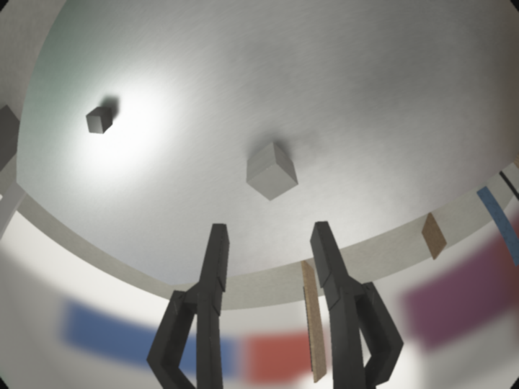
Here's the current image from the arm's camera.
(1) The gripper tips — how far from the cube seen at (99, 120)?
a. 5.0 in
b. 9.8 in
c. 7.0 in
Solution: b
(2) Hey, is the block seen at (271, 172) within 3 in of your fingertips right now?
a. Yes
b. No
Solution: b
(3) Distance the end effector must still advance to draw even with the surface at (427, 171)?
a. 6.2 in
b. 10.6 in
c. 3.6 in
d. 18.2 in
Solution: a
